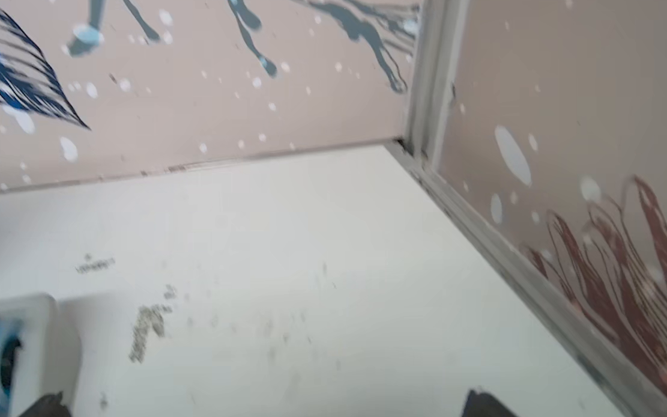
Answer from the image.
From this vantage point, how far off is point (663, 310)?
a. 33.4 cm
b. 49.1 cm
a
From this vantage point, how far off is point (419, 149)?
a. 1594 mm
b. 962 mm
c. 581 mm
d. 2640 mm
c
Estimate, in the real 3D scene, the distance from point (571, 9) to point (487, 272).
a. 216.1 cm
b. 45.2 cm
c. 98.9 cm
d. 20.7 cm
d
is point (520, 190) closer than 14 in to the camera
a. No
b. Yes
a
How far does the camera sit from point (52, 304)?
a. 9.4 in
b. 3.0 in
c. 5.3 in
a
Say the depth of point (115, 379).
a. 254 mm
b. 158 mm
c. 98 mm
a
